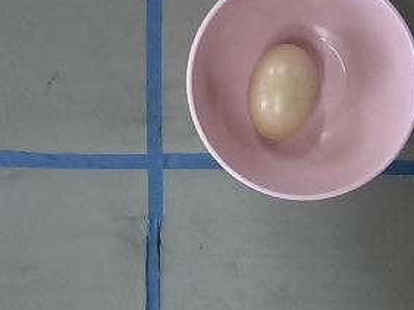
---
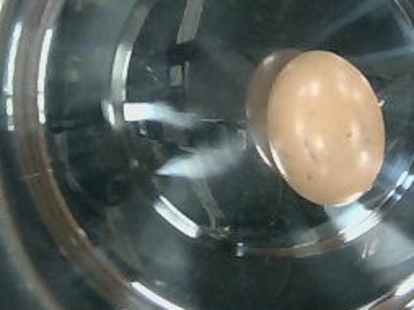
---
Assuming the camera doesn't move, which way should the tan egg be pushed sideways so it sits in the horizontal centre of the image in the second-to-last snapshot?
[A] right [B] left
B
